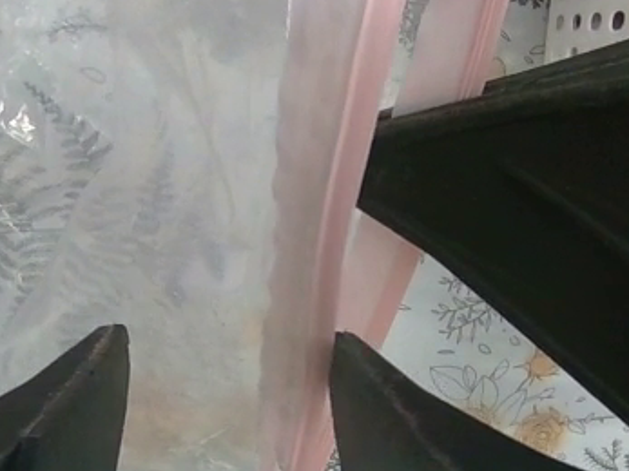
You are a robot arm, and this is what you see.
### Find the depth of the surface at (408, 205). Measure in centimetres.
14.1 centimetres

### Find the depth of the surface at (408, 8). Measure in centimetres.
27.2 centimetres

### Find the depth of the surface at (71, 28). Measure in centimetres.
22.8 centimetres

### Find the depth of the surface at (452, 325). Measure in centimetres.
31.0 centimetres

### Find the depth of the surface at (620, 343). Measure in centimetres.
12.6 centimetres

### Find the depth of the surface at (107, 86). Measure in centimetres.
23.6 centimetres

